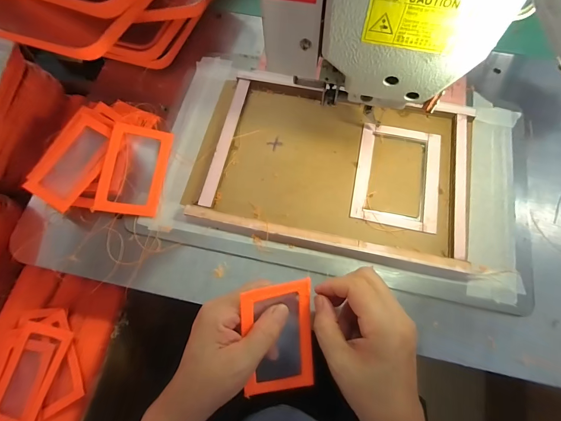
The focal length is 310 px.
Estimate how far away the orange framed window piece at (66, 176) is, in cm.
35.2
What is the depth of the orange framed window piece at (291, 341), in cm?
27.2
